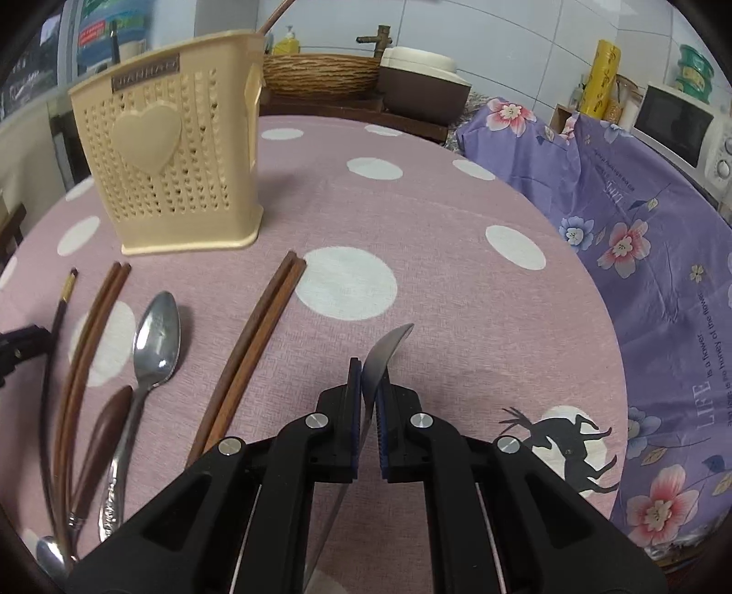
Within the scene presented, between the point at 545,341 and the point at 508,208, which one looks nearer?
the point at 545,341

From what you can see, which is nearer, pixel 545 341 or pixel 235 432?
pixel 235 432

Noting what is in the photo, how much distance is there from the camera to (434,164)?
36.9 cm

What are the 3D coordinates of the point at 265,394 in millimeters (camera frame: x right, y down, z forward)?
(-52, 50, 131)

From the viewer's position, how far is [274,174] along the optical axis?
0.941 feet

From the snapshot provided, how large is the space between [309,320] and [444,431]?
113 millimetres

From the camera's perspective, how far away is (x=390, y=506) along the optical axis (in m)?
0.101

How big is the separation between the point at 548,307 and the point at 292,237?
0.722ft

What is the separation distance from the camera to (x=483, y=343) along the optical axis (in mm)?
170

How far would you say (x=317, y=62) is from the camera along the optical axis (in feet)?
1.729

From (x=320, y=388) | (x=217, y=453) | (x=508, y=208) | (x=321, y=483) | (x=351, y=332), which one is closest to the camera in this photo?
(x=217, y=453)

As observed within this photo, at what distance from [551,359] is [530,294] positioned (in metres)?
0.063

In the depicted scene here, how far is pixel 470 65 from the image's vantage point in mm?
753

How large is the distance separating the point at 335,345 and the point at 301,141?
1.133ft

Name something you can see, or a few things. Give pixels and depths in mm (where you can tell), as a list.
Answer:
- metal knife [389, 347]
- desk [412, 220]: 254 mm

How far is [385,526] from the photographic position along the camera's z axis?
0.094m

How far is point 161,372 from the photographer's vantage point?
11.8 cm

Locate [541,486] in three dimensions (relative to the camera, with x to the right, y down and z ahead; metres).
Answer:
(0.042, 0.046, 0.046)
